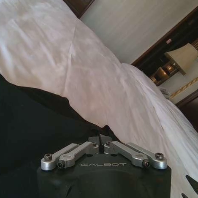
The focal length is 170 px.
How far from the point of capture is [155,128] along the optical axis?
2.971ft

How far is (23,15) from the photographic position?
1.893 ft

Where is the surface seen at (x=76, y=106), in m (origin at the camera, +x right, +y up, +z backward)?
(-0.058, -0.019, -0.428)

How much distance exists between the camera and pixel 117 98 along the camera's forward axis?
74.1 cm

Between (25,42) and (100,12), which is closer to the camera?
(25,42)

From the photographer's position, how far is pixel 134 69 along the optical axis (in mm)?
1716

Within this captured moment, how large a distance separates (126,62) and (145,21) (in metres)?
0.890

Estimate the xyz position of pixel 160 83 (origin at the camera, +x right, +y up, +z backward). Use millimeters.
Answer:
(968, 246, -2701)

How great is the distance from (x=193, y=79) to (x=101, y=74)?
2.091 metres

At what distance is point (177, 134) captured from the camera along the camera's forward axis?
99.1 centimetres

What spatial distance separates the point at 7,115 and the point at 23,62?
0.186 meters

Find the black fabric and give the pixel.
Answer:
(25,129)

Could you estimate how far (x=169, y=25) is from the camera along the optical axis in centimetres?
343.6

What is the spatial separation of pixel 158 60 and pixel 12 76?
3.715 metres

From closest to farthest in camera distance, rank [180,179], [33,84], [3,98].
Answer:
[3,98] < [33,84] < [180,179]

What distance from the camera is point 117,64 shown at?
4.260ft

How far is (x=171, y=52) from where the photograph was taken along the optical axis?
2484mm

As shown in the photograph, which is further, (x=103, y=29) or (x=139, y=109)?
(x=103, y=29)
